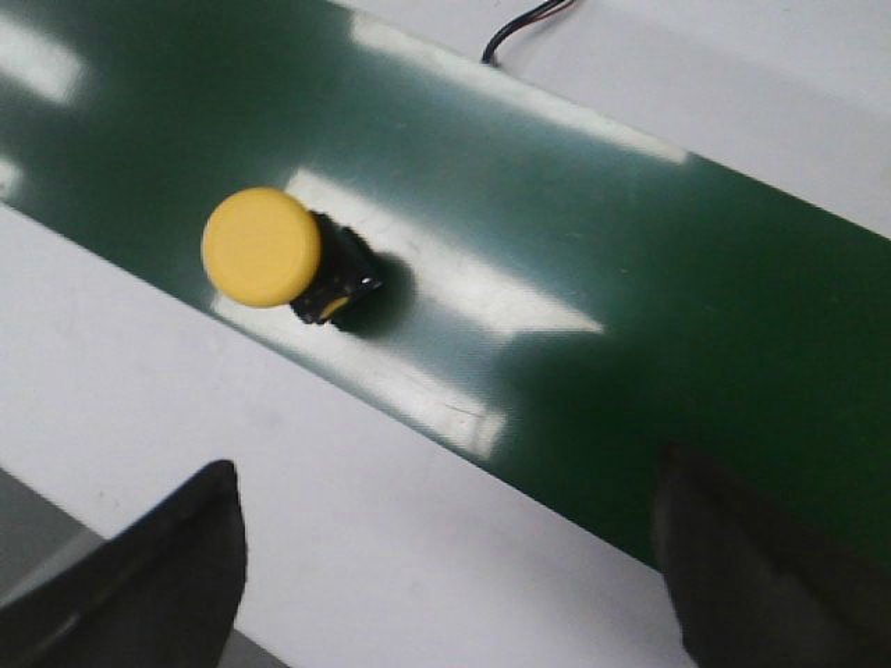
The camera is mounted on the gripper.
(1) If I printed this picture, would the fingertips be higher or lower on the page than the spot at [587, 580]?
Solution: In the picture, the fingertips appear higher than the spot at [587, 580].
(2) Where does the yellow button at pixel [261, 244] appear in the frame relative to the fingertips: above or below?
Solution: The yellow button at pixel [261, 244] appears above the fingertips in the frame.
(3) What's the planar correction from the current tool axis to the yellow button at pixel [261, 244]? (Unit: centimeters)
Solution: It's 5.5 cm left and 2.2 cm up in the gripper's frame.
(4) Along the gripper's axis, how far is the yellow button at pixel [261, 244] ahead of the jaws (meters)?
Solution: 0.093 m forward.
